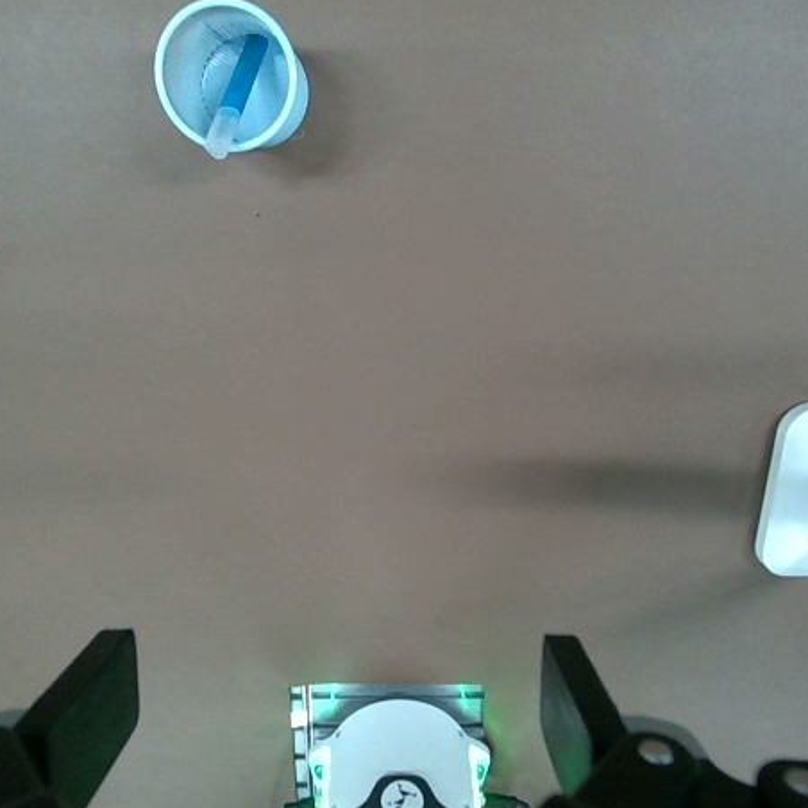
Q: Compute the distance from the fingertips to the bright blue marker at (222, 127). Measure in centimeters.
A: 37.9
